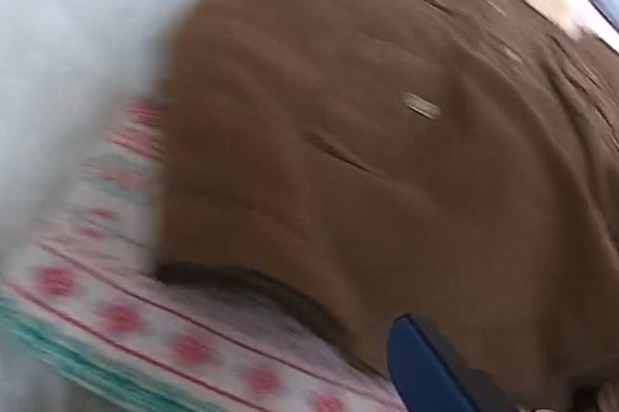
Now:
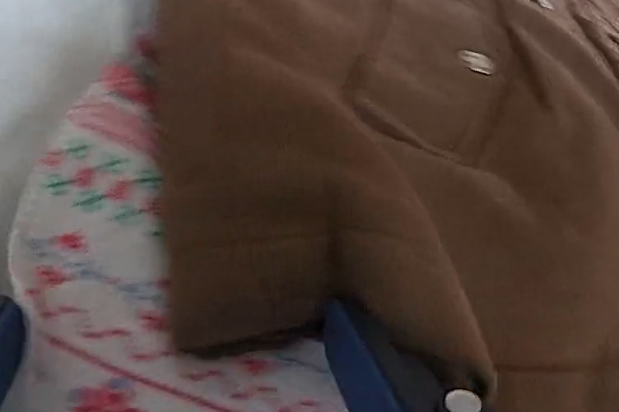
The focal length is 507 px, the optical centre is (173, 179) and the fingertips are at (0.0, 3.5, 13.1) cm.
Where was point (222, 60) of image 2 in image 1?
[209, 105]
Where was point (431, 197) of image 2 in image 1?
[357, 203]
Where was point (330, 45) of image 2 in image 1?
[295, 91]
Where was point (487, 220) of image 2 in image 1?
[403, 221]
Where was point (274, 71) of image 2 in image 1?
[245, 114]
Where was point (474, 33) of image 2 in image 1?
[424, 81]
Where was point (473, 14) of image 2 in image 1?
[427, 65]
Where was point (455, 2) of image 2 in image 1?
[413, 55]
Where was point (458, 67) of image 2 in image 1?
[401, 108]
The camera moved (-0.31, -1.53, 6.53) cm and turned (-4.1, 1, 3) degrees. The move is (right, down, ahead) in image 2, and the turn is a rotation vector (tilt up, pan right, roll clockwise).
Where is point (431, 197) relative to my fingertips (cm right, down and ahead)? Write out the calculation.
Match in image 1: (357, 203)
Lens distortion: too large to triangulate
Depth by eye ≈ 14.1 cm
Right of the camera ≈ 7.9 cm
Down from the camera ≈ 0.6 cm
From the fingertips = (right, down, depth) − fingertips = (7.9, 0.6, 14.1) − (0.0, 3.5, 13.1) = (7.9, -2.9, 1.0) cm
Between the fingers? no
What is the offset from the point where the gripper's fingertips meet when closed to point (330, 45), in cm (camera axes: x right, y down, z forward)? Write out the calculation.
Match in image 1: (295, 91)
Lens distortion: too large to triangulate
Depth by eye ≈ 16.8 cm
Right of the camera ≈ 5.5 cm
Down from the camera ≈ -4.7 cm
From the fingertips = (right, down, depth) − fingertips = (5.5, -4.7, 16.8) − (0.0, 3.5, 13.1) = (5.5, -8.2, 3.7) cm
Between the fingers? no
